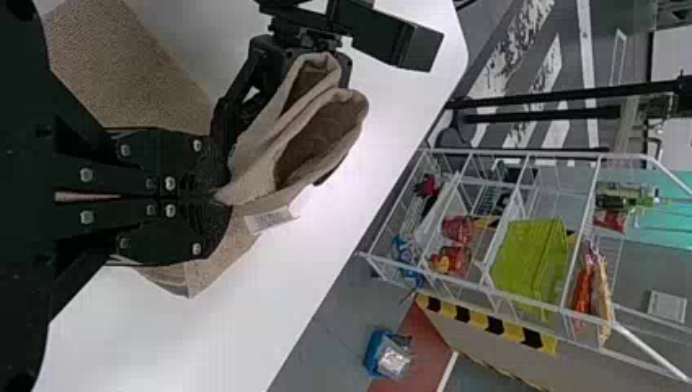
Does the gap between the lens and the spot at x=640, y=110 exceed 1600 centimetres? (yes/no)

No.

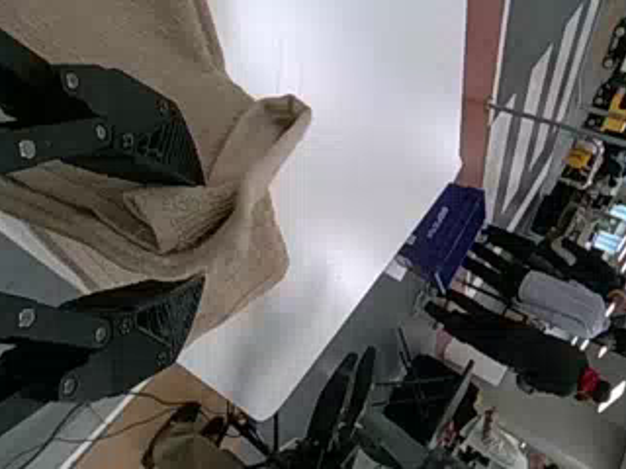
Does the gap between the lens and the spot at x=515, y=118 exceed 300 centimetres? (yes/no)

Yes.

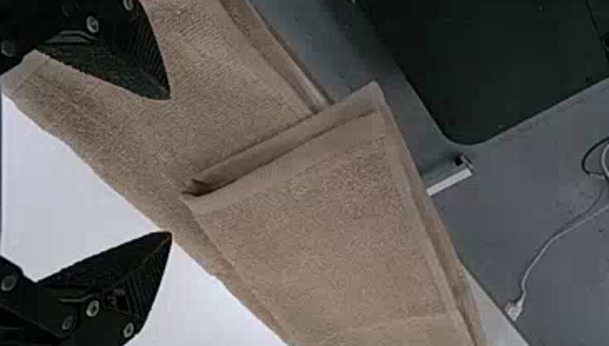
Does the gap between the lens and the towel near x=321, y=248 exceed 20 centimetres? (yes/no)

Yes.

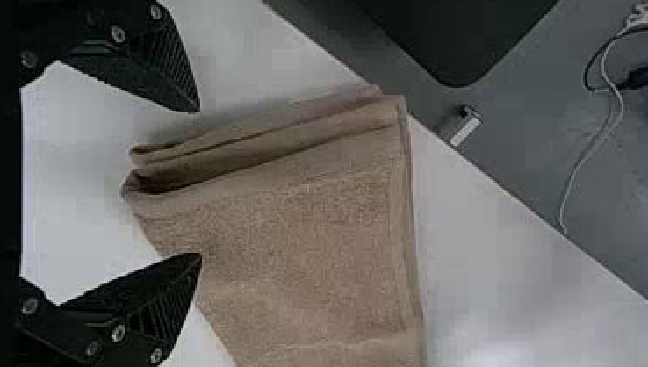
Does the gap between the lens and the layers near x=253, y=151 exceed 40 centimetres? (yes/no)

No.

